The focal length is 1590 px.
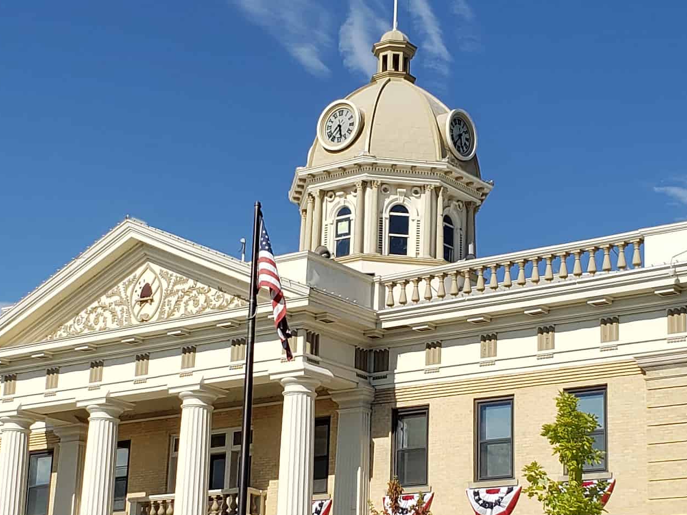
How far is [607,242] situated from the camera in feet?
116

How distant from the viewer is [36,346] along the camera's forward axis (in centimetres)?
4148

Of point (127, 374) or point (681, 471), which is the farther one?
point (127, 374)

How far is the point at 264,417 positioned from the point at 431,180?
40.6 ft

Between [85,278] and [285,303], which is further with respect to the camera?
[85,278]

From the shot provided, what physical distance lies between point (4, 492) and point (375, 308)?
11357mm

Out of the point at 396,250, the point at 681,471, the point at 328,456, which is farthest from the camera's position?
the point at 396,250

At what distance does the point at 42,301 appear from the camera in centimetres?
4155

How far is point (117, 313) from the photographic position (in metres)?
40.6

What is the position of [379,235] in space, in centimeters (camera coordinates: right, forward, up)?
(111, 4854, 67)

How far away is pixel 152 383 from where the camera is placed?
3901cm

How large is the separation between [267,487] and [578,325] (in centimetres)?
898

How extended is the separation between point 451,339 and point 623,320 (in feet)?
14.7

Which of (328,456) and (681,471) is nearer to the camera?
(681,471)

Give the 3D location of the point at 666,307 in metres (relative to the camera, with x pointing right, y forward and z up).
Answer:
(6.89, 33.80, -1.07)

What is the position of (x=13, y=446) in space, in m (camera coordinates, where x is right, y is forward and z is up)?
(-8.73, 41.94, -5.02)

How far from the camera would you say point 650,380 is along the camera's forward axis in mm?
33630

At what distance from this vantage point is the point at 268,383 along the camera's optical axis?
37.5 metres

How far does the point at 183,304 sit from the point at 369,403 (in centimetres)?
522

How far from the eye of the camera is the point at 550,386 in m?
35.3

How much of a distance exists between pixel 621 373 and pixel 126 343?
12.7 meters

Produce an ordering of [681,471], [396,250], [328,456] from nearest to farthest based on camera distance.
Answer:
[681,471]
[328,456]
[396,250]

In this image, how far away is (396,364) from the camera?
38.0 meters
